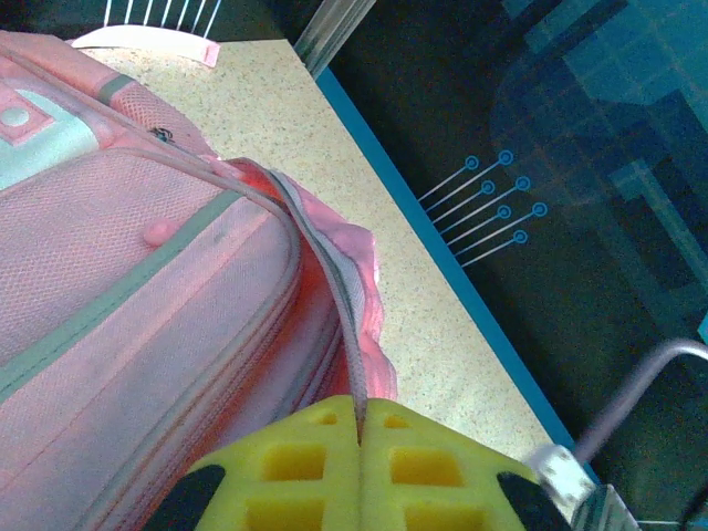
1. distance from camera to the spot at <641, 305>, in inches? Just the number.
19.2
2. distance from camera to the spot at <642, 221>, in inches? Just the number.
17.9
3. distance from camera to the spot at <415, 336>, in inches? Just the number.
19.3
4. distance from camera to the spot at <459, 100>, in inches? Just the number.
20.6
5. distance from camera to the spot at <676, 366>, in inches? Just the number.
19.3
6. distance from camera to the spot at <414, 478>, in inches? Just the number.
2.8
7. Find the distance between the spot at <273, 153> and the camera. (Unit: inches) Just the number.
18.6
